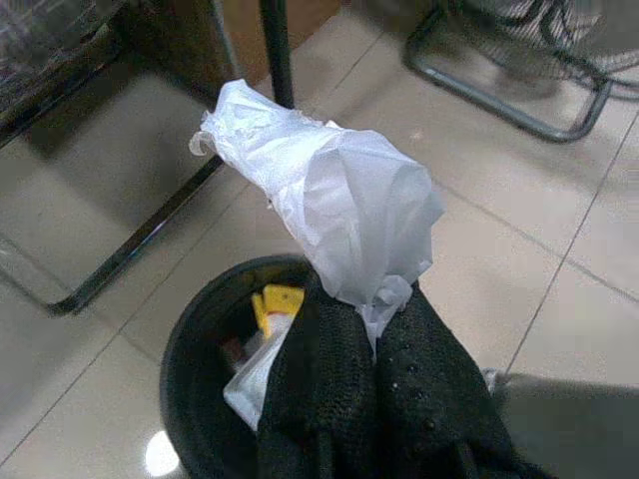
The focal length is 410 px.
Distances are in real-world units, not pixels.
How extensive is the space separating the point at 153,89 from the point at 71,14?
1.637ft

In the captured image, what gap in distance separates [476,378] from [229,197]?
734 mm

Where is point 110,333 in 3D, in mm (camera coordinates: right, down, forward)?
(-355, 157, 664)

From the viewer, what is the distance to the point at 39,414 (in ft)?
2.026

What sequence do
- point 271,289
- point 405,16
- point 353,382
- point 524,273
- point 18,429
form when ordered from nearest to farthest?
point 353,382, point 271,289, point 18,429, point 524,273, point 405,16

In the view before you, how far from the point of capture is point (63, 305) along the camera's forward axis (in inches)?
25.70

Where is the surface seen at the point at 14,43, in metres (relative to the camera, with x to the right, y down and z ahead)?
(-0.272, -0.171, 0.351)

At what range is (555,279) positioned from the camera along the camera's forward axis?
2.450ft

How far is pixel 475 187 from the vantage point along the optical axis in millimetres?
804

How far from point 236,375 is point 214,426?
6.0 cm

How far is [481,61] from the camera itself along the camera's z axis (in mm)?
907

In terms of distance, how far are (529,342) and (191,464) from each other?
0.583 meters

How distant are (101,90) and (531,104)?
91.9 cm

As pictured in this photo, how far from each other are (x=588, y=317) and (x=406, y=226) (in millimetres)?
812

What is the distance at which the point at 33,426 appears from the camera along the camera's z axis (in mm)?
611

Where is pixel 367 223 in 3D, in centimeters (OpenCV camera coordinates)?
(0.7, -0.3, 6.8)

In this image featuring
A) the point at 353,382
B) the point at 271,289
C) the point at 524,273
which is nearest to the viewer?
the point at 353,382

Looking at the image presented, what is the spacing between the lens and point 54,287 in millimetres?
683

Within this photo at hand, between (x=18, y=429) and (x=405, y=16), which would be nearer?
(x=18, y=429)

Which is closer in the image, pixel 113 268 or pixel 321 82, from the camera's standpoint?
pixel 113 268

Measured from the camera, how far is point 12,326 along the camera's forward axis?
65.8 cm

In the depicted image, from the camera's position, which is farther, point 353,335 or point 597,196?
point 597,196

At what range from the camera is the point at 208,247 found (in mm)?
725
